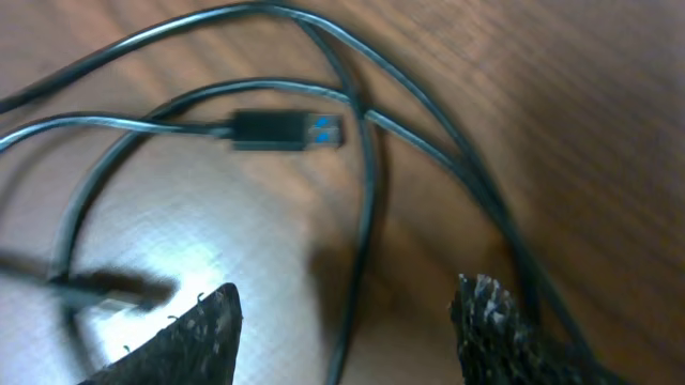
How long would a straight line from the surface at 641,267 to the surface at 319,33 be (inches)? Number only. 5.9
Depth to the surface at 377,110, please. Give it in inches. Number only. 5.2
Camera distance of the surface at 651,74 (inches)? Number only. 5.3
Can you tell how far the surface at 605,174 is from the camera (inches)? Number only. 5.1
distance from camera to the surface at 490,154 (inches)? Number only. 5.2
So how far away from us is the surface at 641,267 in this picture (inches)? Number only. 5.0
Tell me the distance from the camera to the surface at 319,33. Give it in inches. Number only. 5.4
